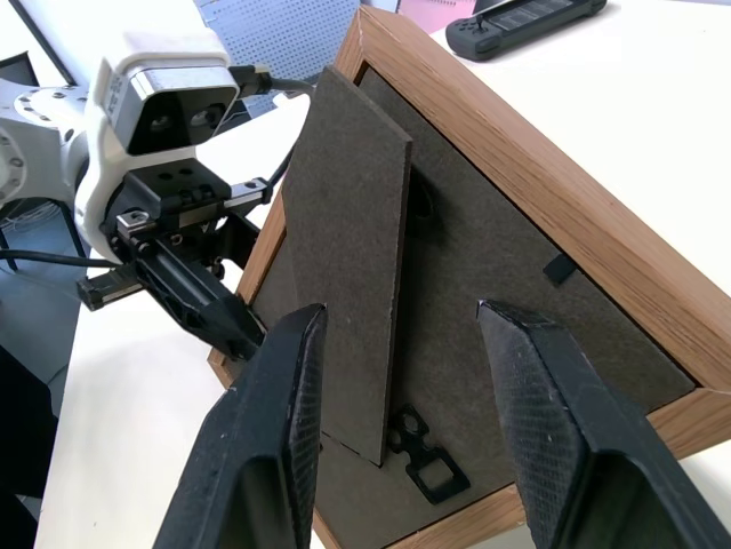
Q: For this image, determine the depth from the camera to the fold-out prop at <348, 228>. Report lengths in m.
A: About 0.122 m from the camera.
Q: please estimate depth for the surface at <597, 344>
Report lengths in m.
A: Close to 0.095 m.
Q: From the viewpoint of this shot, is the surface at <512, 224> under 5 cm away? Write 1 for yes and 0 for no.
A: 0
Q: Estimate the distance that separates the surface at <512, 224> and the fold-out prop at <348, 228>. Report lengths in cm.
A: Close to 4.2 cm.
